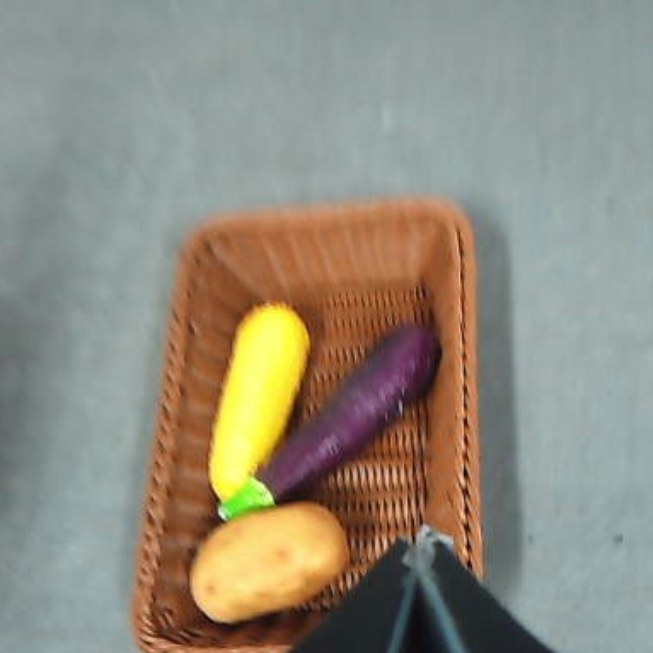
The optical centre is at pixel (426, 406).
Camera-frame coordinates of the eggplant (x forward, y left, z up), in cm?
(46.4, 1.6, 2.4)
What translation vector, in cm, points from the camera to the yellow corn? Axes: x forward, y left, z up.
(47.8, 9.7, 3.5)
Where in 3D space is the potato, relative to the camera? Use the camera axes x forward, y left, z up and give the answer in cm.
(41.0, 8.5, -8.3)
